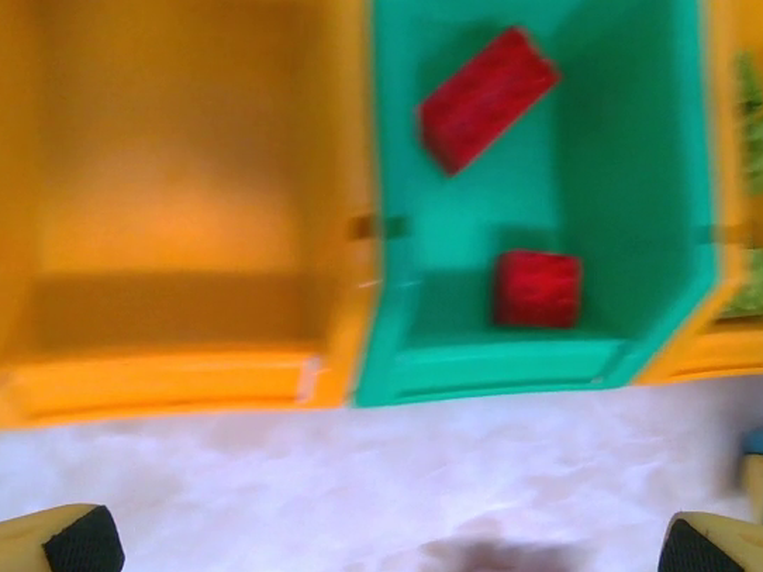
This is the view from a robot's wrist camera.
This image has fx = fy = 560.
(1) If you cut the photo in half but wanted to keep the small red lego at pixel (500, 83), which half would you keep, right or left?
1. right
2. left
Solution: 1
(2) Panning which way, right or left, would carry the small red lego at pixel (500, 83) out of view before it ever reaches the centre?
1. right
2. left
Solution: 2
